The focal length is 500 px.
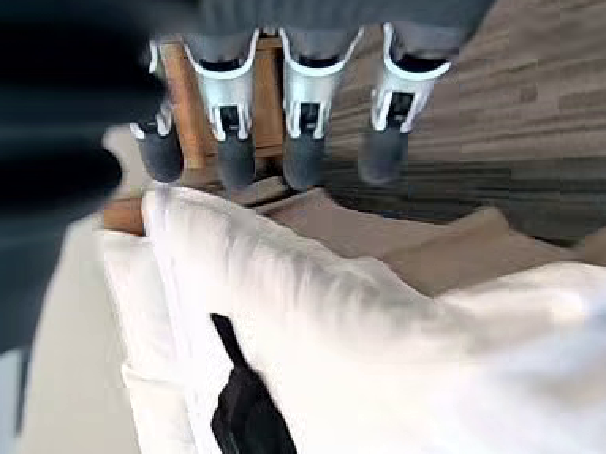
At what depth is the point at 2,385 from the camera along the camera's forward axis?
0.265 feet

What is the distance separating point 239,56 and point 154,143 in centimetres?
4.7

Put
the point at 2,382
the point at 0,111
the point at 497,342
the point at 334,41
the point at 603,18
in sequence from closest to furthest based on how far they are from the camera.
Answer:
the point at 0,111
the point at 2,382
the point at 334,41
the point at 497,342
the point at 603,18

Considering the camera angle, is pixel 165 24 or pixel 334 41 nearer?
pixel 165 24

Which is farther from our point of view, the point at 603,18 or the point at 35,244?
the point at 603,18

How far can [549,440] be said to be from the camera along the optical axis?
32.6cm

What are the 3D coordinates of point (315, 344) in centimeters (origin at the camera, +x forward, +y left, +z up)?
(40.6, -1.0, -9.6)

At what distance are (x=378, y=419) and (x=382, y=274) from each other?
11.4 centimetres

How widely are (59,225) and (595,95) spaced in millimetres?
896

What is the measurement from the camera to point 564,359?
1.075 ft

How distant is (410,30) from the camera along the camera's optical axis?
10.9cm

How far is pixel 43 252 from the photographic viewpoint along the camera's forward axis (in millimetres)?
72

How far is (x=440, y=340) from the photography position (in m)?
0.332

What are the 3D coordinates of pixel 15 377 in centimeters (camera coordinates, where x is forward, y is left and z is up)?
(8.5, 5.3, -2.8)

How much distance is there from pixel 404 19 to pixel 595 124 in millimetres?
838

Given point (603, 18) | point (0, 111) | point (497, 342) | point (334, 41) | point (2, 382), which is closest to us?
point (0, 111)

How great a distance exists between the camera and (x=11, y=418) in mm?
92

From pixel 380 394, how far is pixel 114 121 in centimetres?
31.8

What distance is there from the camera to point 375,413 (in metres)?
0.350

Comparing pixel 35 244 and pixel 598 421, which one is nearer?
pixel 35 244

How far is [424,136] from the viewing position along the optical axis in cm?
124.4

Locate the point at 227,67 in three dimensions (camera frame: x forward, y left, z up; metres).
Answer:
(0.139, 0.021, 0.044)

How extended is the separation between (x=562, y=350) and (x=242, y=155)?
25.4 centimetres
